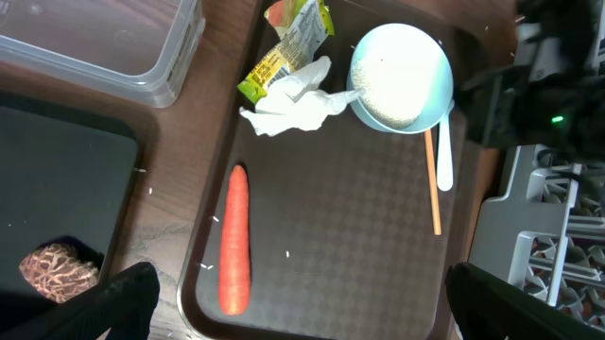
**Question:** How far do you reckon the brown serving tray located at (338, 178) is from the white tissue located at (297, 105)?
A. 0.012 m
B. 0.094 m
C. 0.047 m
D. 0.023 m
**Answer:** B. 0.094 m

